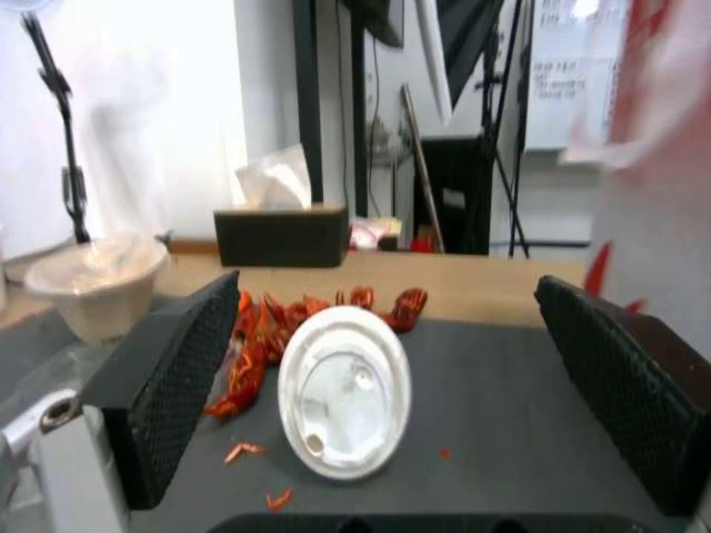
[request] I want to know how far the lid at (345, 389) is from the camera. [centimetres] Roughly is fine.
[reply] 23 centimetres.
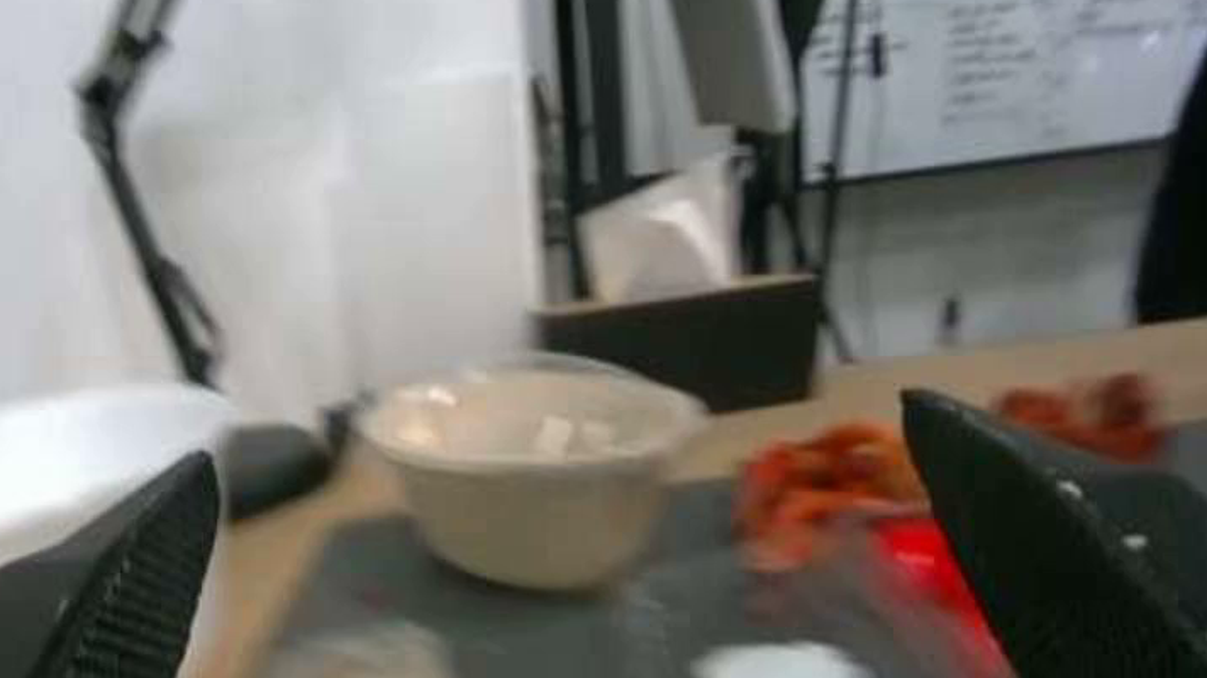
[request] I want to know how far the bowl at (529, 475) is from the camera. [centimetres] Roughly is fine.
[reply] 39 centimetres.
